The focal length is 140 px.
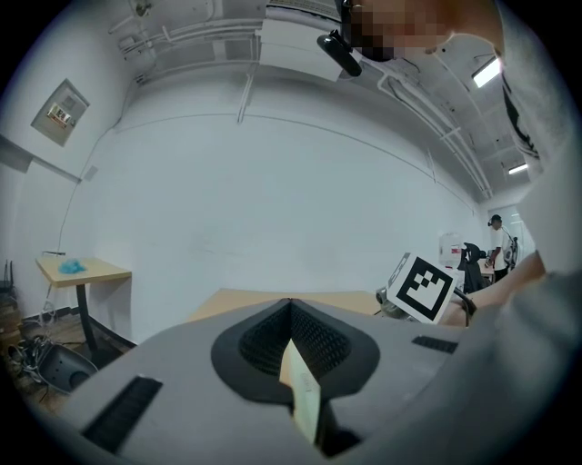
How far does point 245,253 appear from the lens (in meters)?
0.853

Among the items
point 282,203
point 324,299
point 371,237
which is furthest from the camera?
point 371,237

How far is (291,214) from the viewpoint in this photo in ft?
3.090

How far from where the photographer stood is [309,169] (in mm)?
1012

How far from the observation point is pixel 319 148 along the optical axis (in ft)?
3.467

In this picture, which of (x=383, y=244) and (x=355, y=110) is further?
(x=355, y=110)

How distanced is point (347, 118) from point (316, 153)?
2.490 feet

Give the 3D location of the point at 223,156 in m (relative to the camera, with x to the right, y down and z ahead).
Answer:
(-0.496, -0.561, 0.893)

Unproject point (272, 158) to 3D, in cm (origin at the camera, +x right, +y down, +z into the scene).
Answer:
(-13.2, -55.6, 96.4)

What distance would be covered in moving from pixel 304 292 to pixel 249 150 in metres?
1.116

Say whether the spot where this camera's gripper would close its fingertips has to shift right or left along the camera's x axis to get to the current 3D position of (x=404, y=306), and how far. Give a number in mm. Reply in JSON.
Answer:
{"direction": "right", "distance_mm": 113}

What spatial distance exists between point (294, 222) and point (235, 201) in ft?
1.386

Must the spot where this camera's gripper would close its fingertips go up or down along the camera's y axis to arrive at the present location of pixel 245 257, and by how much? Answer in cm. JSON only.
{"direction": "down", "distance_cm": 11.3}

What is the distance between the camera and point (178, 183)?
2.647 ft

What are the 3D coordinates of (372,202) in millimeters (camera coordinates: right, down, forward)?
(731, -254, 1097)

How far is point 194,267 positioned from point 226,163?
0.757 m

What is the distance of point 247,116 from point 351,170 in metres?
1.032

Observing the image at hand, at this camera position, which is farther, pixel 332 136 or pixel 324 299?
pixel 332 136

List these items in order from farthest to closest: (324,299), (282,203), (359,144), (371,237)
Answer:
(359,144) > (371,237) > (282,203) > (324,299)

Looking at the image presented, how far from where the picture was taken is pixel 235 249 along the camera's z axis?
0.843m

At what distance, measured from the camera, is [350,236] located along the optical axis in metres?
1.014

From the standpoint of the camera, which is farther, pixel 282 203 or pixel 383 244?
pixel 383 244

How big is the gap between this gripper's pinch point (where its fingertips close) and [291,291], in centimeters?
84.4

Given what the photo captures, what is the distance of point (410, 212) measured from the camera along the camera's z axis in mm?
1202

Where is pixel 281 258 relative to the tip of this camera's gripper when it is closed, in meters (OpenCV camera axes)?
(-0.063, 0.124, 0.784)

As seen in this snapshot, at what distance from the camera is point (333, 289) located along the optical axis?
0.938 metres

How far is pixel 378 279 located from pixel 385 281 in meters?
0.087
